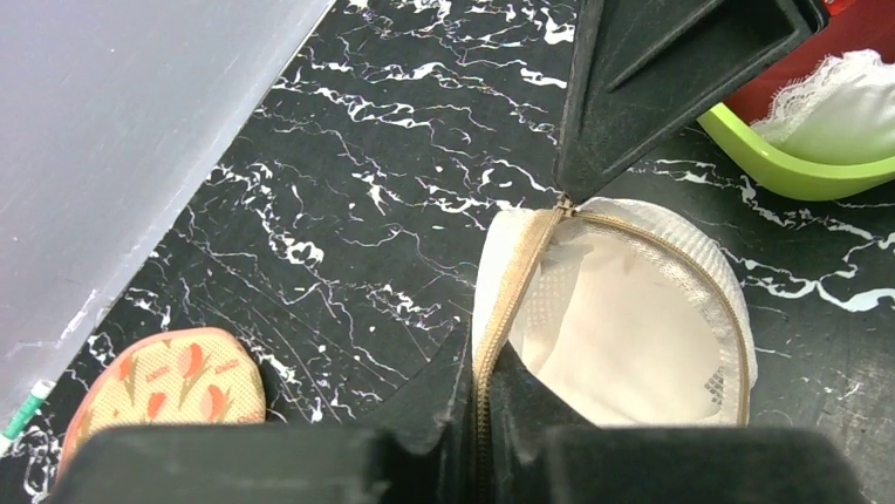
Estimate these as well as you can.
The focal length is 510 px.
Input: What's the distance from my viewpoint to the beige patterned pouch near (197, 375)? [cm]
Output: approximately 42.3 cm
